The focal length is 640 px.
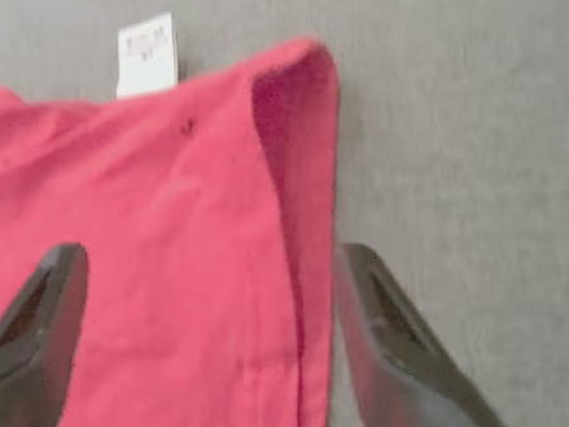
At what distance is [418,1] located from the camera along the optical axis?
25.4 cm

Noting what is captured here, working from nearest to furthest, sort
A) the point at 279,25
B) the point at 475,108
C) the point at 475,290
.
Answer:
the point at 475,290, the point at 475,108, the point at 279,25

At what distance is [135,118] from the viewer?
9.12 inches

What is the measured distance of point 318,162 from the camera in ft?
0.719

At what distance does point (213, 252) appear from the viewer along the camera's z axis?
20.2 centimetres

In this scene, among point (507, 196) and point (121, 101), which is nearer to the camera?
point (507, 196)

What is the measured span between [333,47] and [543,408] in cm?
14.5

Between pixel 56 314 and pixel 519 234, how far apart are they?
0.145m

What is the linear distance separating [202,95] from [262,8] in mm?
66

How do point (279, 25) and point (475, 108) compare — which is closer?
point (475, 108)

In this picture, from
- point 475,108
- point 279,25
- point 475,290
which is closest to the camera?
point 475,290

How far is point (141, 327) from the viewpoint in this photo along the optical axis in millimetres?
196

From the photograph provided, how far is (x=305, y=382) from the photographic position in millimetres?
183

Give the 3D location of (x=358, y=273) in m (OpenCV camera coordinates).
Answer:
(0.011, 0.010, 0.104)

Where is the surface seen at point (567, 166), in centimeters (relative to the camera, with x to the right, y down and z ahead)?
(8.4, -1.4, 20.4)

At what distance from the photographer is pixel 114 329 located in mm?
197

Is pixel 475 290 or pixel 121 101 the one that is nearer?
pixel 475 290

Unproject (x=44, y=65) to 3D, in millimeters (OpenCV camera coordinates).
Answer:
(-111, -69, 287)

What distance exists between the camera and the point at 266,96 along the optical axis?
22.2cm

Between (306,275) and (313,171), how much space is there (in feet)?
0.126

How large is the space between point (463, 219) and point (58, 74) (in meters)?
0.186

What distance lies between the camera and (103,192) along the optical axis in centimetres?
22.2

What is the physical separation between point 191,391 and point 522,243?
105 mm
